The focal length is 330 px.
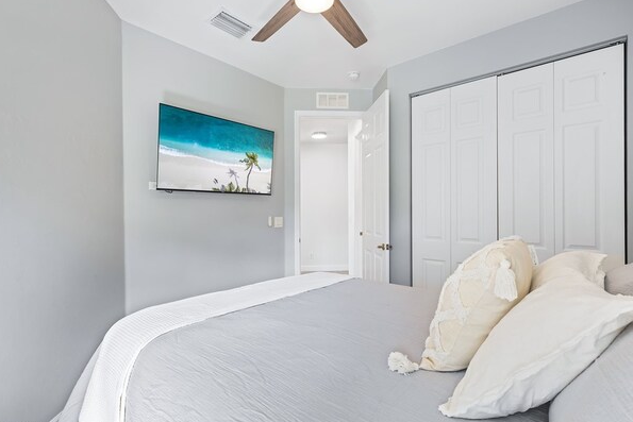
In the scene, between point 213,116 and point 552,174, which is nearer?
point 552,174

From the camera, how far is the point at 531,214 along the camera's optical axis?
242 centimetres

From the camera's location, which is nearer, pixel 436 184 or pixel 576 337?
pixel 576 337

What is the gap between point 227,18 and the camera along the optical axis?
2.34 meters

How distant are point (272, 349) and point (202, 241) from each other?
207 cm

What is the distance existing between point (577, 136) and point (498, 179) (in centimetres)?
54

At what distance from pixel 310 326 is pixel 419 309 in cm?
53

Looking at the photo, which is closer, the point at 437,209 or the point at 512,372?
the point at 512,372

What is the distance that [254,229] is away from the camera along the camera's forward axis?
11.0 ft

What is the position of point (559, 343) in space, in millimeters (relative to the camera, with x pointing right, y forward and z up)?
(456, 619, -250)

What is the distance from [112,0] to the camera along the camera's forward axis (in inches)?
83.9

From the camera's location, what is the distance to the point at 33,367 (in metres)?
1.54

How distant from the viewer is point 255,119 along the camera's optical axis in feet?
11.0

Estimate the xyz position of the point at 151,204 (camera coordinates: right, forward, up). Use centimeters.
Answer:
(-130, 254, 5)

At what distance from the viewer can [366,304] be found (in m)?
1.54

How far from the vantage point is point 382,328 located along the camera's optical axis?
1215mm

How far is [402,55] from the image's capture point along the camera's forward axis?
2918 mm

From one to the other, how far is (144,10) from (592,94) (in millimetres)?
3068

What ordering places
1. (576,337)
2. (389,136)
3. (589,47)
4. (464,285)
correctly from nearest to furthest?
1. (576,337)
2. (464,285)
3. (589,47)
4. (389,136)

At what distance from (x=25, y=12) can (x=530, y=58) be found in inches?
120

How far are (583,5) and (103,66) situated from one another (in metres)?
3.20

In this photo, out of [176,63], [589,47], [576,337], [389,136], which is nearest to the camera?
[576,337]

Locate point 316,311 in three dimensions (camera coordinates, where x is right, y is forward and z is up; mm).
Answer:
(-1, 1422, -443)
